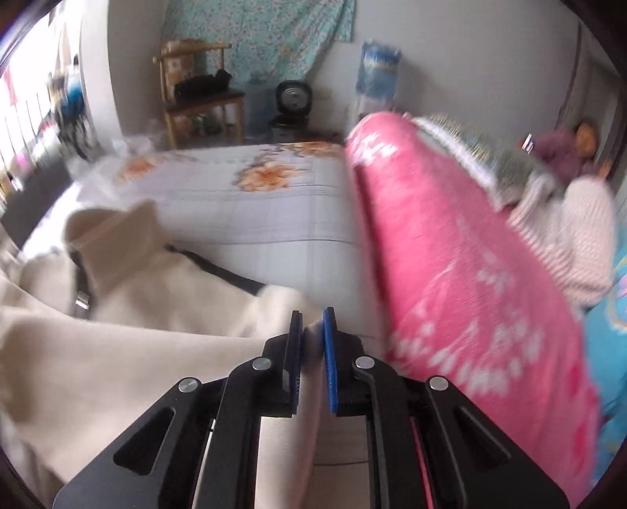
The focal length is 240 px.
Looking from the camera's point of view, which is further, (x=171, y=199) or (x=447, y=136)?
(x=447, y=136)

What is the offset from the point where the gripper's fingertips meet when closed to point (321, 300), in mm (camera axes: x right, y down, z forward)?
(8, -2, 71)

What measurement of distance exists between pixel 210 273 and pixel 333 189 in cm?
18.9

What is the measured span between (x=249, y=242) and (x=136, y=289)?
127mm

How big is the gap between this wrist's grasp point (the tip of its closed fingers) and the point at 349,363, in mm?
50

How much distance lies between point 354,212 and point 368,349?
0.167m

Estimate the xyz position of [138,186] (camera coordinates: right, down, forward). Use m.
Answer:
(-0.289, -0.123, 0.315)

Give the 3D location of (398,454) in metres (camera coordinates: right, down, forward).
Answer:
(0.021, 0.046, 0.040)

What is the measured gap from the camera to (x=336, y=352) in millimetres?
86

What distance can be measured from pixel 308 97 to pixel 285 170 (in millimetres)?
1314

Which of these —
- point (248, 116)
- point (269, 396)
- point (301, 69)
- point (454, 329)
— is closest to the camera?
point (269, 396)

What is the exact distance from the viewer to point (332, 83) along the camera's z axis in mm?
1336

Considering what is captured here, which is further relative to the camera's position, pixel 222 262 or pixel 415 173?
pixel 415 173

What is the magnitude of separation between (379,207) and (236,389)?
0.294 metres

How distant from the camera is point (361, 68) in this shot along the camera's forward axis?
1.157m

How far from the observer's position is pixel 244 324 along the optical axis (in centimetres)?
17.6

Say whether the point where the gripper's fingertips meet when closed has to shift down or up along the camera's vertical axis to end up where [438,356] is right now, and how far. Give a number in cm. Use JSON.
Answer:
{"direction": "down", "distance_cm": 4.2}

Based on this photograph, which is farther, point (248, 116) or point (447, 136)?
point (248, 116)

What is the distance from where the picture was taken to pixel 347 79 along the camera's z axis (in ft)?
4.275

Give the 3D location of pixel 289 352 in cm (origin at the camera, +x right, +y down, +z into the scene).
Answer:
(-0.8, 3.5, 8.5)

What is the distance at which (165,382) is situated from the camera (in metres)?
0.128

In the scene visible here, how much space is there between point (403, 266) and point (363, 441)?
0.169m

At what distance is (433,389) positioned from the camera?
60 mm

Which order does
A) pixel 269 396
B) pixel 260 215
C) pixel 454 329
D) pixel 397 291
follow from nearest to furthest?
pixel 269 396
pixel 454 329
pixel 397 291
pixel 260 215

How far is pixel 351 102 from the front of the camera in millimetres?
1399

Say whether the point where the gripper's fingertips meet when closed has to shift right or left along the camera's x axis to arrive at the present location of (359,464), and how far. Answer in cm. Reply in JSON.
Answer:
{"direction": "right", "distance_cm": 3.2}

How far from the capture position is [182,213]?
27.7 cm
